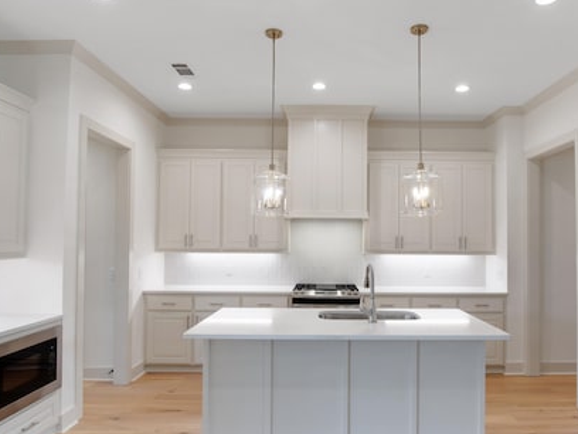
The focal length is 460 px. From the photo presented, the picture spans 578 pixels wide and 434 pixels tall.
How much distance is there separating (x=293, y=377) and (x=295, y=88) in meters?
2.77

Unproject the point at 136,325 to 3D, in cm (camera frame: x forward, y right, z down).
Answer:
(484, -156, 113)

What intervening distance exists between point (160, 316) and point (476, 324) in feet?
11.1

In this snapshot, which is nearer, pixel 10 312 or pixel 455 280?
pixel 10 312

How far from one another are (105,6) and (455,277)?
4.46m

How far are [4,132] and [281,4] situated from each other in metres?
2.06

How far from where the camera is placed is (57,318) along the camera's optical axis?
11.1ft

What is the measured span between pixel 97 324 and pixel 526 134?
495cm

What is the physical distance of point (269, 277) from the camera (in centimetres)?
552

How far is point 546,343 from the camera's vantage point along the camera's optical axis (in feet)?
15.5

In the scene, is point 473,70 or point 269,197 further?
point 473,70

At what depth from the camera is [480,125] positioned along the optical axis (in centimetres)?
541

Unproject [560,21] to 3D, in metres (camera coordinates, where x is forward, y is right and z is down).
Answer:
(2.96, 1.83, -1.31)

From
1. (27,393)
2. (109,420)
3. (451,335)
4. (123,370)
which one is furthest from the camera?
(123,370)

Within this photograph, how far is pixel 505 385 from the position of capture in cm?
440

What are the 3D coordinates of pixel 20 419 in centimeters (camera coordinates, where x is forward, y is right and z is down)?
(303, -171, 130)

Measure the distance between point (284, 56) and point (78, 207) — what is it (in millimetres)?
2008

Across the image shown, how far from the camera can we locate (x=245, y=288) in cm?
527

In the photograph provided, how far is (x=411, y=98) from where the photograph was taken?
4670 mm

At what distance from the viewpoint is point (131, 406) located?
4.05 metres

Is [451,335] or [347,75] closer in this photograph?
[451,335]

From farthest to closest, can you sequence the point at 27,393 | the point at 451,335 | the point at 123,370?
the point at 123,370
the point at 27,393
the point at 451,335

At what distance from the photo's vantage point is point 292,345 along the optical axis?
2917mm
